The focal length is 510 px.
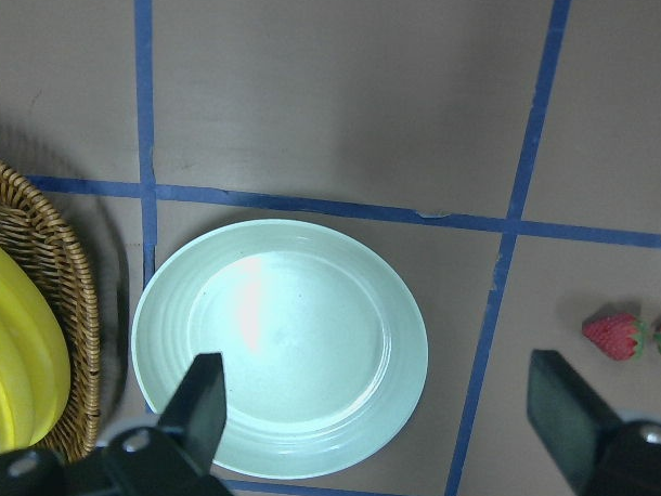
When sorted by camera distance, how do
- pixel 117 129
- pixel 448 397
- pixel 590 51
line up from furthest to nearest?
pixel 448 397
pixel 117 129
pixel 590 51

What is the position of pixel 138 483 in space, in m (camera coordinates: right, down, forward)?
(-0.033, 0.040, 0.087)

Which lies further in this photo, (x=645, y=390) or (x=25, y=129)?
(x=645, y=390)

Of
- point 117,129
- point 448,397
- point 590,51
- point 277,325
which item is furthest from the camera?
point 448,397

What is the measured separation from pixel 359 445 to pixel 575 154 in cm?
24.6

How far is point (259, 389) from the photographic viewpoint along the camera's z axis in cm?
36.9

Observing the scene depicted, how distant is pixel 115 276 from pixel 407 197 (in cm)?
20.5

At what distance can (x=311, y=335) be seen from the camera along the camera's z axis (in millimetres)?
354

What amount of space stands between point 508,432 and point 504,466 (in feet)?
0.106

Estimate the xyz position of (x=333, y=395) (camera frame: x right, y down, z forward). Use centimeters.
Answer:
(0.2, 10.7, 36.9)

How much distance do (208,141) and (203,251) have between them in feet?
0.227

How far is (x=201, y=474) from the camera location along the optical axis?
83 millimetres

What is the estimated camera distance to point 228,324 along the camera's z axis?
0.352m

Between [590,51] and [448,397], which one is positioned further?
[448,397]

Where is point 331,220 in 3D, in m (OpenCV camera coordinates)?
(0.000, -0.018, 0.331)

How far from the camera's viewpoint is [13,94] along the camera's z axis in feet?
1.019

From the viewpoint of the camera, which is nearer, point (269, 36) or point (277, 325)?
point (269, 36)

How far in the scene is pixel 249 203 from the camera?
32.9 cm

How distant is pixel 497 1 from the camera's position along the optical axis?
285mm

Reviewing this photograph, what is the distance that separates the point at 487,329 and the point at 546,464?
0.132 meters

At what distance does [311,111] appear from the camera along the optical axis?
1.011 feet

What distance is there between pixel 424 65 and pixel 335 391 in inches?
9.03

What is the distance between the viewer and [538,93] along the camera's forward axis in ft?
0.987
